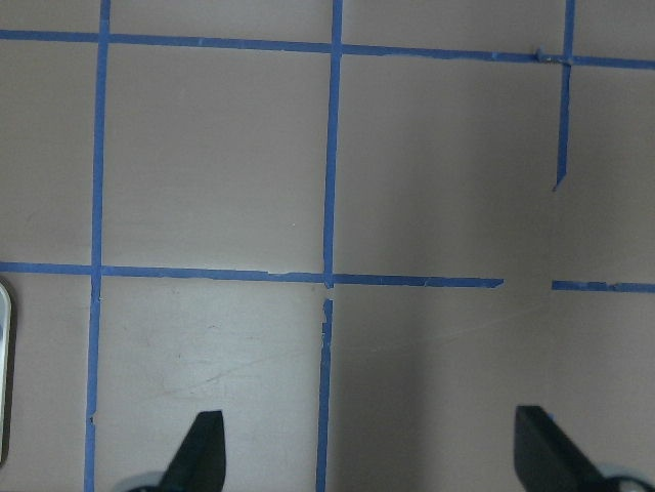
Of the surface at 540,423 and the surface at 413,117, the more remote from the camera is the surface at 413,117.
The depth of the surface at 630,418 is 511 mm.
The estimated depth of the surface at 510,86 from the camera is 503 mm.
The surface at 297,157 lies at roughly 497 mm from the camera.
The estimated depth of the surface at 289,401 from the camera is 500 mm.
